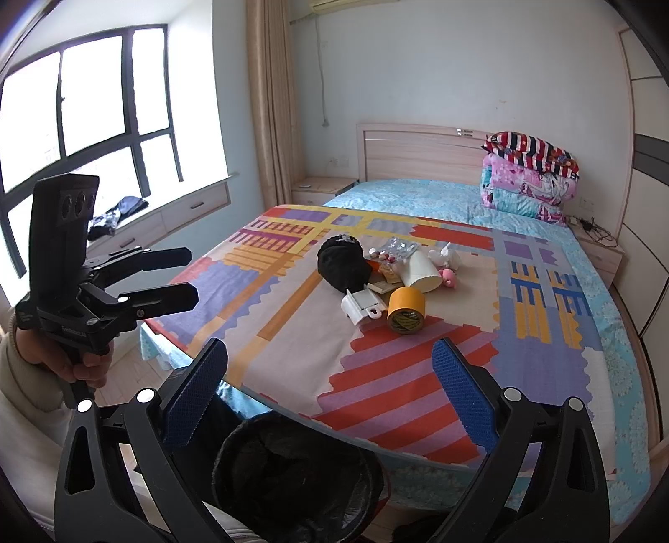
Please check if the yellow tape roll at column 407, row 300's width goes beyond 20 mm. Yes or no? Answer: yes
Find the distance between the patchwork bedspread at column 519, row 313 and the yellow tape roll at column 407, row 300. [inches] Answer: The distance is about 7.3 in.
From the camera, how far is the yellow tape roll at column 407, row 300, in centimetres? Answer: It's roughly 29.5 cm from the lens.
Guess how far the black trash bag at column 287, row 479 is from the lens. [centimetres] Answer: That's 33.6 cm.
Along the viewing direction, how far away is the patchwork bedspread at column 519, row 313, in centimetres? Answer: 30.2 cm from the camera.
